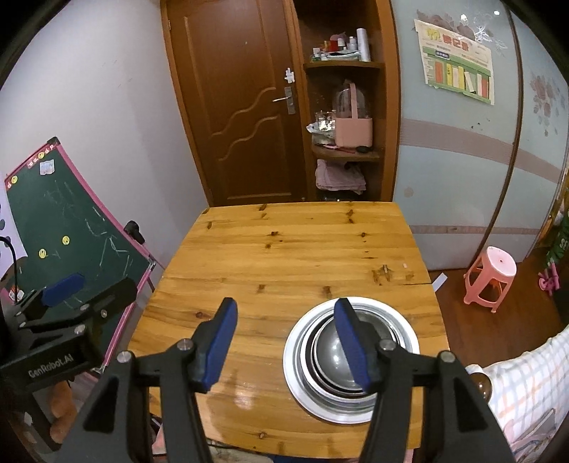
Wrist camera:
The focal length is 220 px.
* **camera-to-flat plate @ (x=350, y=413) distance (mm):** 235
* **est. distance point (x=376, y=68) to point (x=362, y=220) (mm):** 634
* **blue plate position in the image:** Not in this picture
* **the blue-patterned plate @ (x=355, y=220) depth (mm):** Blue-patterned plate not found
